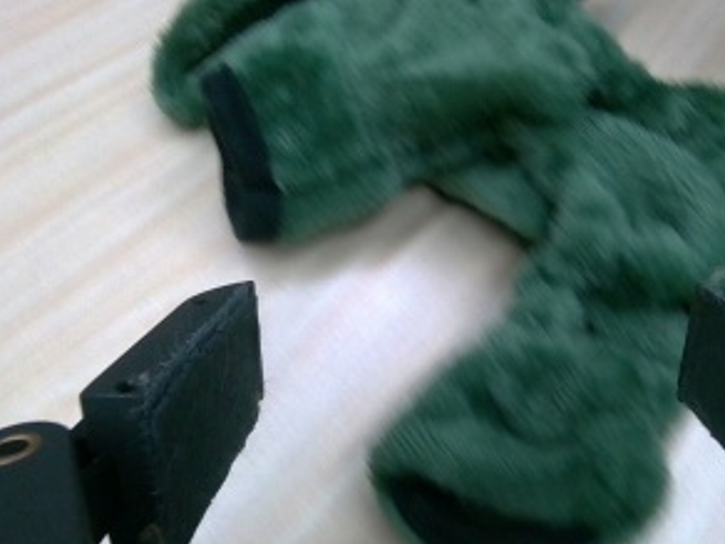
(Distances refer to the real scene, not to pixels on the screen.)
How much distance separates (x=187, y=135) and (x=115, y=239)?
0.047 meters

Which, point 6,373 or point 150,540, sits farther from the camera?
point 6,373

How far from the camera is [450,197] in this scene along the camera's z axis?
0.184 m

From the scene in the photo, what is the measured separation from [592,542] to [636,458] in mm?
21

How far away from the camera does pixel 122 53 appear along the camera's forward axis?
0.756 ft

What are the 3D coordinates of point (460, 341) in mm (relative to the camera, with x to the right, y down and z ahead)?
(30, 21, 159)

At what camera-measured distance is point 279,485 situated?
14.4 centimetres

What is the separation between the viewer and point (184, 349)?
0.070 m

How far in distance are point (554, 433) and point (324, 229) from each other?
0.097m

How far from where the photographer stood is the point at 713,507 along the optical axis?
0.429ft

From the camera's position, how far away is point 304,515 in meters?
0.140

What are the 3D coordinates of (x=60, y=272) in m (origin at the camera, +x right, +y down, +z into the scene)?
(-0.094, 0.000, 0.181)

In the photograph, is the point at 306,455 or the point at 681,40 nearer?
the point at 306,455

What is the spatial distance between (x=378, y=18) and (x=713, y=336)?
0.140 meters

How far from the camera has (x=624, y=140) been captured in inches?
5.94

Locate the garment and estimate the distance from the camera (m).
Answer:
[592, 167], 0.151 m

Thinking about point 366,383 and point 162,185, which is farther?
point 162,185

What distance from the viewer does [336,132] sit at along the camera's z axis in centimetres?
15.9
